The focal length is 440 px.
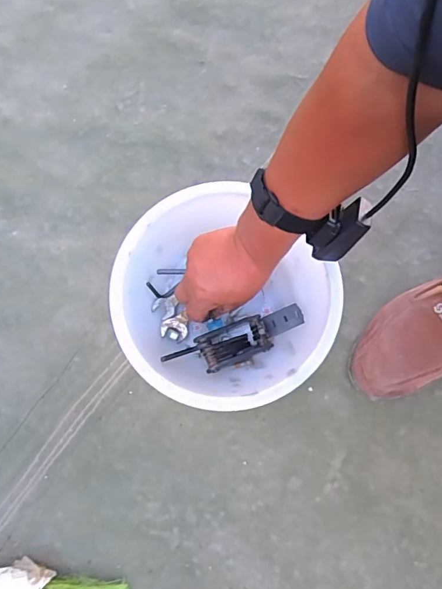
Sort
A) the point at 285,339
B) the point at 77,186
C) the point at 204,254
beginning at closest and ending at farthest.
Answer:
1. the point at 204,254
2. the point at 285,339
3. the point at 77,186

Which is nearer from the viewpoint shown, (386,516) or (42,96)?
(386,516)

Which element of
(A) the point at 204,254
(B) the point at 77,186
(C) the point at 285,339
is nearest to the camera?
(A) the point at 204,254

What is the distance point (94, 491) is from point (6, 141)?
0.477 metres

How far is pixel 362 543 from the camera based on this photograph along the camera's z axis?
0.486 metres

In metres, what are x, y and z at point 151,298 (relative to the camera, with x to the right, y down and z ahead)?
(-0.086, 0.005, 0.538)

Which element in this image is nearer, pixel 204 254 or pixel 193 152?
pixel 204 254

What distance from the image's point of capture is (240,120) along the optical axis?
0.606 m

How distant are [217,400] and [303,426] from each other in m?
0.125

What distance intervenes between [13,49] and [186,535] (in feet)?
2.303

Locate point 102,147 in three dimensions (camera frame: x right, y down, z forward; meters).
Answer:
(-0.163, -0.202, 0.600)

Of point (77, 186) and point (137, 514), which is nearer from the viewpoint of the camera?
point (137, 514)

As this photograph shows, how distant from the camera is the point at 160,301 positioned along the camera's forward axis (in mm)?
538

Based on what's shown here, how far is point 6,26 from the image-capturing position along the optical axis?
25.55 inches

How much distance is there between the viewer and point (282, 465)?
50.4 centimetres

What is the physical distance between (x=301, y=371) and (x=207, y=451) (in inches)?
5.99

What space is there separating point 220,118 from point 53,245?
28.7cm

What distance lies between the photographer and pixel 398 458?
50.5cm

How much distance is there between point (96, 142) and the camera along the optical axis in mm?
602

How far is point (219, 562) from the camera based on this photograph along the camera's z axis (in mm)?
485

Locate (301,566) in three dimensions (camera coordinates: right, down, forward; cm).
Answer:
(8.9, 30.1, 48.6)
